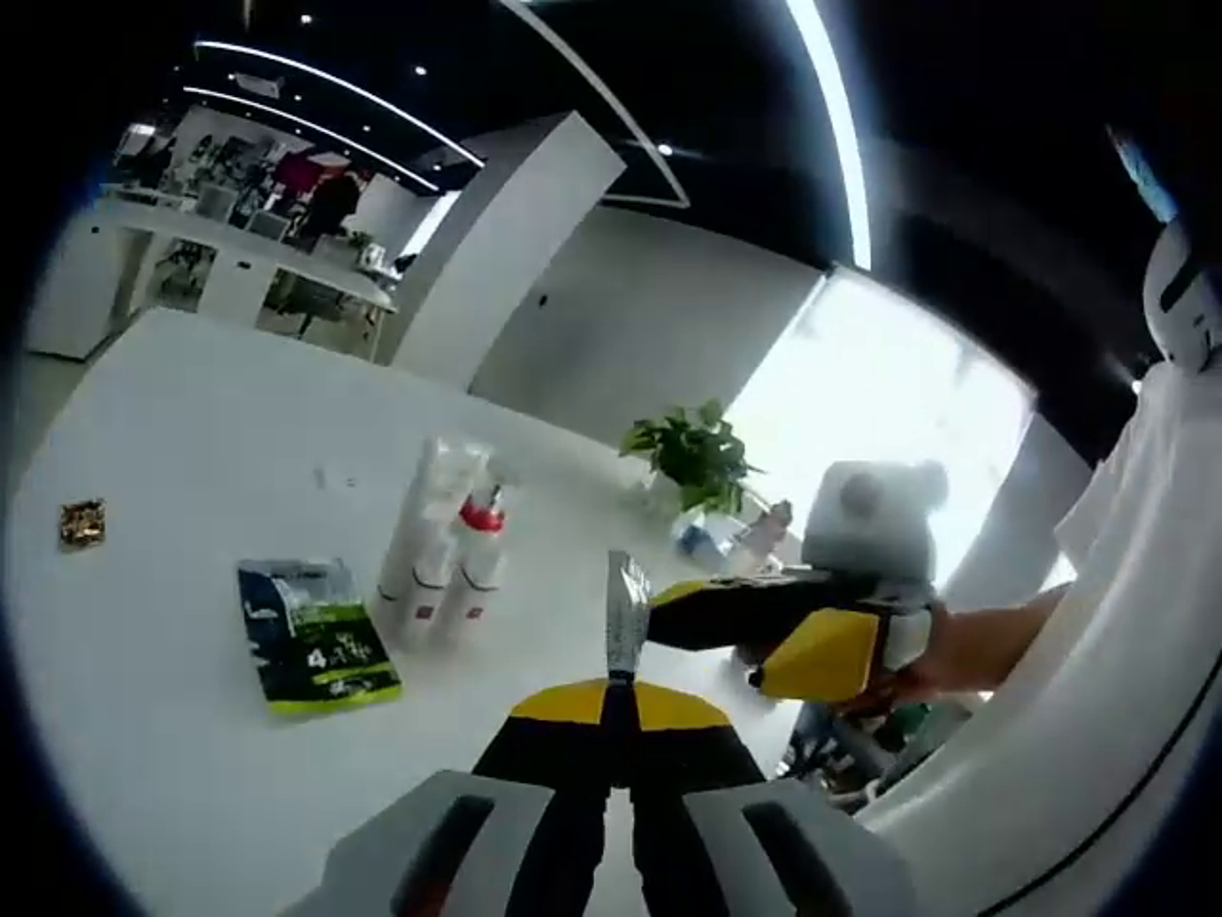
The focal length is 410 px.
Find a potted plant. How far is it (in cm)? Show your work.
Position in the image: (694, 449)
Edges: (653, 479), (743, 445)
Apparent size = √((743 − 653)² + (479 − 445)²) = 96 px
Physical size ≈ 26.8 cm
Distance from the camera = focal length × physical size ÷ apparent size = 410 × 26.8 ÷ 96 = 114.5 cm
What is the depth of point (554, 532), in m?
0.689
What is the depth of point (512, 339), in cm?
329.6
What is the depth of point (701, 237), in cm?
263.6
